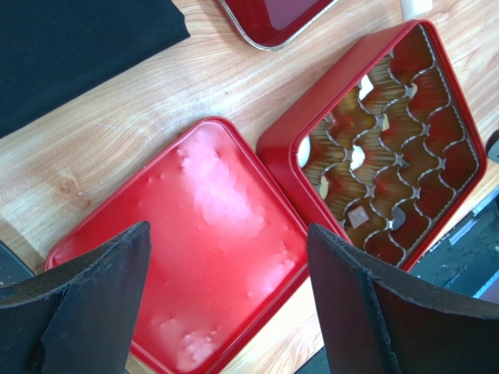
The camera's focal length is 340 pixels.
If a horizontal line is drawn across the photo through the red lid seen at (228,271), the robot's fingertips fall above it.
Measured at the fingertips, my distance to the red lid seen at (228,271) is 0.17 metres.
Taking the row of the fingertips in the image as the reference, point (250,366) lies below it.
